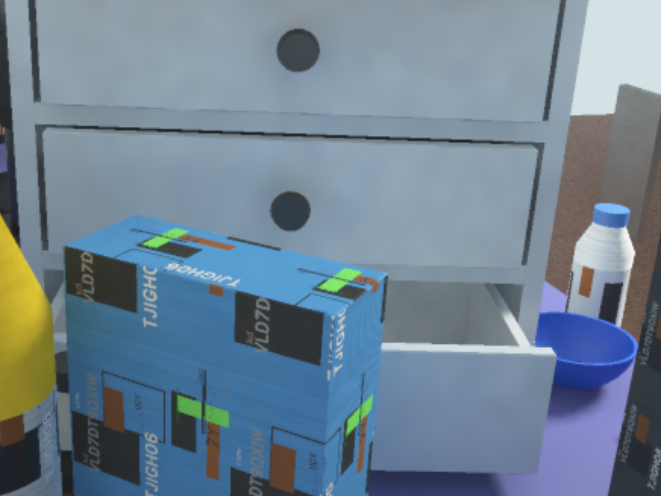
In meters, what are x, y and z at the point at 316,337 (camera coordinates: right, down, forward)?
(-0.006, 0.039, 0.408)

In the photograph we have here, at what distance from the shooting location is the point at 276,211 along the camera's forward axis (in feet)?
2.084

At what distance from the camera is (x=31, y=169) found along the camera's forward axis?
0.653 meters

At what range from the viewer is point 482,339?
0.755m

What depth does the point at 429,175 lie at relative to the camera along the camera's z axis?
66.3 cm

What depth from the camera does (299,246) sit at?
675 millimetres

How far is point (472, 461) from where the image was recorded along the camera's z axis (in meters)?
0.631

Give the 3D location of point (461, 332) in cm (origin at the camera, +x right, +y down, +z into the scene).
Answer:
(11.2, 7.3, 81.1)

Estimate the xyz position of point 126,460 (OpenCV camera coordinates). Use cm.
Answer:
(-10.6, 11.0, 48.3)

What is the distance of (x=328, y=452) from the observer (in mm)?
429

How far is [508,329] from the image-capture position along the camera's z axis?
2.239 feet

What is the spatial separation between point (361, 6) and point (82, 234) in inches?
9.79

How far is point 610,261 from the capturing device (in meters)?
0.842
